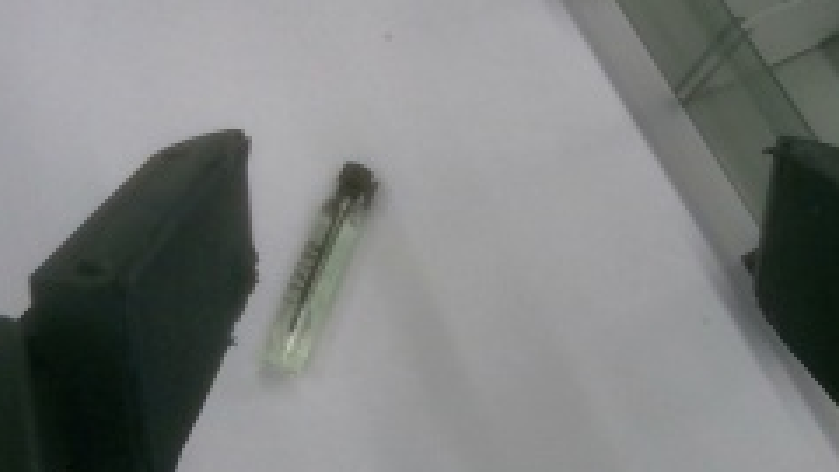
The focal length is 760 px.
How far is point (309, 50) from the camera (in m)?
0.209
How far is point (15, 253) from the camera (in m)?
0.179
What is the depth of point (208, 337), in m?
0.084
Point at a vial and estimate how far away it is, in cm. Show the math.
Pixel: (319, 267)
Opposite edges: (280, 367), (361, 166)
Size in pixels = √((361 − 280)² + (367 − 166)²) = 217 px
Physical size ≈ 5.1 cm
Distance from the camera = focal length × physical size ÷ size in pixels = 760 × 5.1 ÷ 217 = 17.9 cm
